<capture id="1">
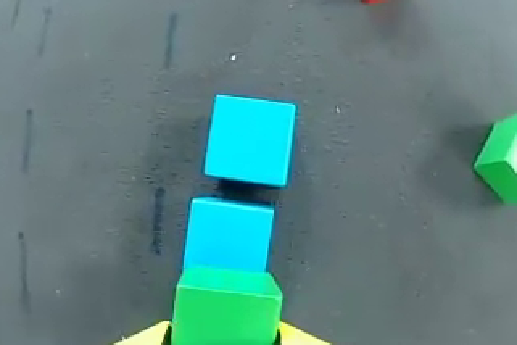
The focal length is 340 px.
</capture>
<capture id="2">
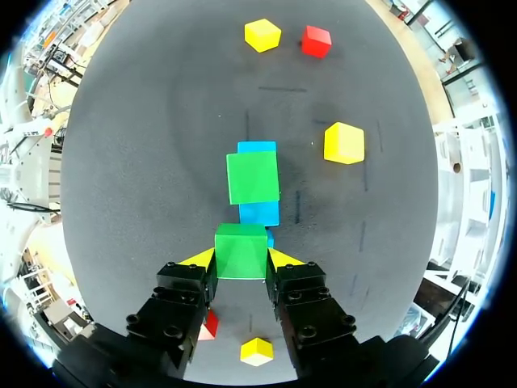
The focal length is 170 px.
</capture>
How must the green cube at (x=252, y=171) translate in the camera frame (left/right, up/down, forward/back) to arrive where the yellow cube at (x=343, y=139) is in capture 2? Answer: Right 8 centimeters, up 3 centimeters and forward 3 centimeters.
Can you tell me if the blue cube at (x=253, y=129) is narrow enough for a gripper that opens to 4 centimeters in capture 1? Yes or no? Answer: Yes.
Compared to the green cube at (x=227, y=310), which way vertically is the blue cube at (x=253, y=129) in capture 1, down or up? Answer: Up.
